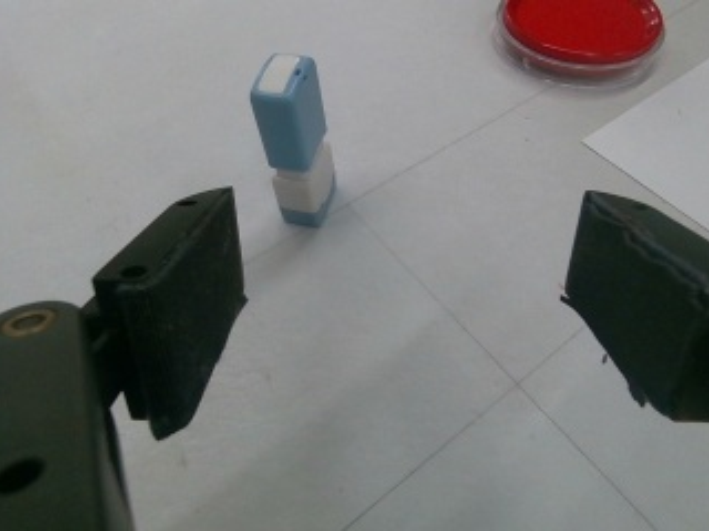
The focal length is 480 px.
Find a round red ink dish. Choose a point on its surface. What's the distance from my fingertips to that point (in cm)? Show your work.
Where the fingertips would meet: at (396, 244), depth ≈ 10.8 cm
Round red ink dish: at (581, 40), depth ≈ 22.4 cm
Forward = object depth - fingertip depth = 22.4 - 10.8 = 11.6 cm
Right of the fingertips ≈ 9.2 cm
Down from the fingertips ≈ -10.1 cm
Total distance = √(forward² + right² + down²) = √(11.6² + 9.2² + (-10.1)²) = 17.9 cm
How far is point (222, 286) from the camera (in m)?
0.10
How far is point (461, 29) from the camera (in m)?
0.25
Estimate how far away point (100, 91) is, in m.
0.23
